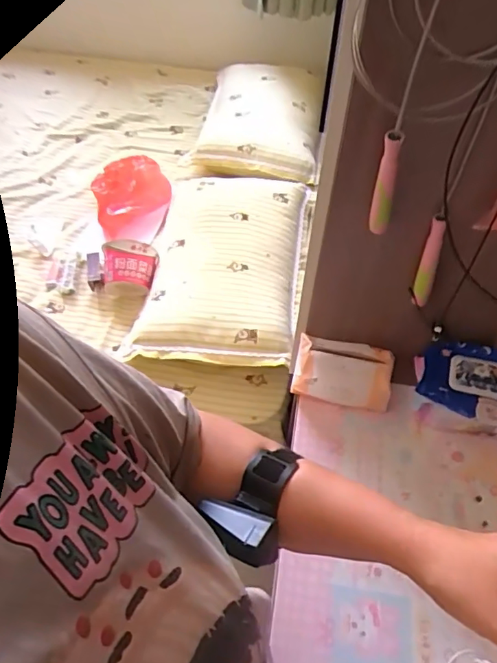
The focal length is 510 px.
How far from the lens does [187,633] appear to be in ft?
0.881

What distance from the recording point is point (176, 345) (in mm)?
1162

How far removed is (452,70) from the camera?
494 millimetres

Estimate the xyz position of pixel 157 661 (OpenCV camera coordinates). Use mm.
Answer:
(-44, 162, 251)

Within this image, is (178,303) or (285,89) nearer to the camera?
(178,303)

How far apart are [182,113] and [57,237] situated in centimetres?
67.6

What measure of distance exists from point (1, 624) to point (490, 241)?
64.8 centimetres

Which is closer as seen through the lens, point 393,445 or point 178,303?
point 393,445

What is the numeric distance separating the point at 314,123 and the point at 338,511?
1507 millimetres

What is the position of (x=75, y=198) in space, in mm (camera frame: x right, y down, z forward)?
(-530, -406, 1566)

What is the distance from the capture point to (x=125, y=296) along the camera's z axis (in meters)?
1.350

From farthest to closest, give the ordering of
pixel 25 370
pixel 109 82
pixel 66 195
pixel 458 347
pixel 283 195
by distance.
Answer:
pixel 109 82, pixel 66 195, pixel 283 195, pixel 458 347, pixel 25 370

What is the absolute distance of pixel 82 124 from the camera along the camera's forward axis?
1.790 metres

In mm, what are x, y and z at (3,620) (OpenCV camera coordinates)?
(-96, 113, 201)

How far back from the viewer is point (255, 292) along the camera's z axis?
1223mm

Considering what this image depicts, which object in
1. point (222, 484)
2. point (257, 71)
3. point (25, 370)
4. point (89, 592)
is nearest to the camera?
point (89, 592)

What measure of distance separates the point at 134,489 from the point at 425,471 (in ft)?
2.168

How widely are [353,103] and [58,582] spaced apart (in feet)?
1.652

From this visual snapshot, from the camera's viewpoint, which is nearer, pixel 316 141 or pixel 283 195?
pixel 283 195

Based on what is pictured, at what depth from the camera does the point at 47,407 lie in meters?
0.267

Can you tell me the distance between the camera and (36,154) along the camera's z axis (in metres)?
1.728

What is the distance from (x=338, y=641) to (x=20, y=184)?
4.955 feet

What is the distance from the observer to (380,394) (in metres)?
0.830
